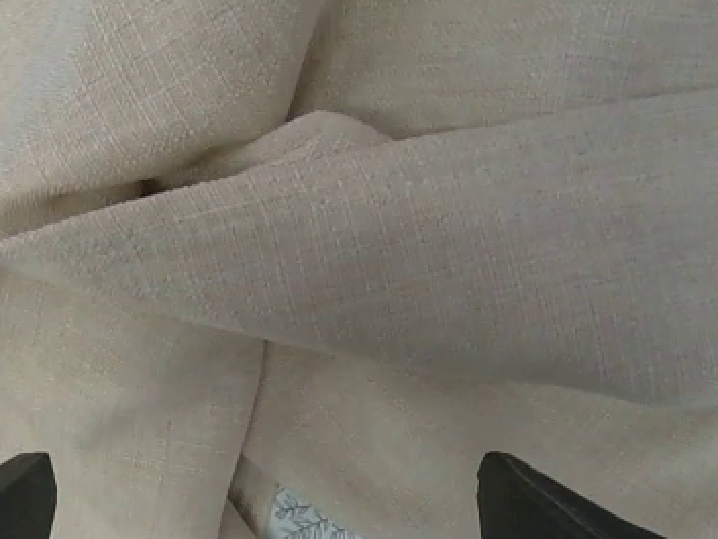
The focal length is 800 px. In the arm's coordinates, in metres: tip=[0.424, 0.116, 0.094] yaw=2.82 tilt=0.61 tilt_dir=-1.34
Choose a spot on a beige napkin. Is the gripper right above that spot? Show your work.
Beige napkin: at (109, 152)
Where the gripper would land: (352, 360)
Error right in the picture: about -0.045 m
Error up in the picture: about 0.055 m
Picture right, in the arm's axes = (cos(yaw), sin(yaw)) = (cos(2.82), sin(2.82)) = (-0.949, 0.316)
Picture up, in the arm's axes = (-sin(yaw), cos(yaw)) = (-0.316, -0.949)
Move = error right * picture right + error up * picture up = -0.045 * (-0.949, 0.316) + 0.055 * (-0.316, -0.949) = (0.025, -0.066) m
New position = tip + move = (0.424, 0.116) + (0.025, -0.066) = (0.449, 0.050) m
Length of the move = sqrt(0.025^2 + (-0.066)^2) = 0.071 m
Lined up (within 0.02 m)? 0.071 >= 0.02, so no
